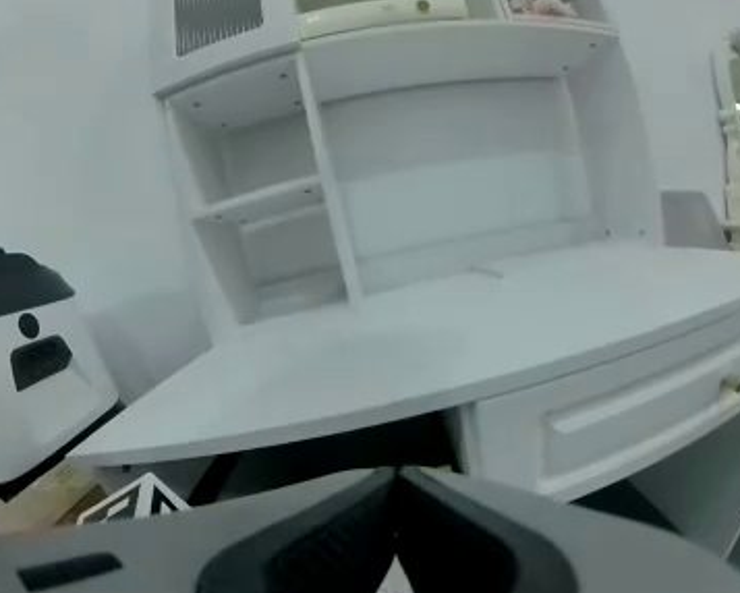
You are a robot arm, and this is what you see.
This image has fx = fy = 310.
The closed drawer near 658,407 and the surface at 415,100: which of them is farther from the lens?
surface at 415,100
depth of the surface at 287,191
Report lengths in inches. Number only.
21.5
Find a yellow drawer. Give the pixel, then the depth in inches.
Yellow drawer not visible
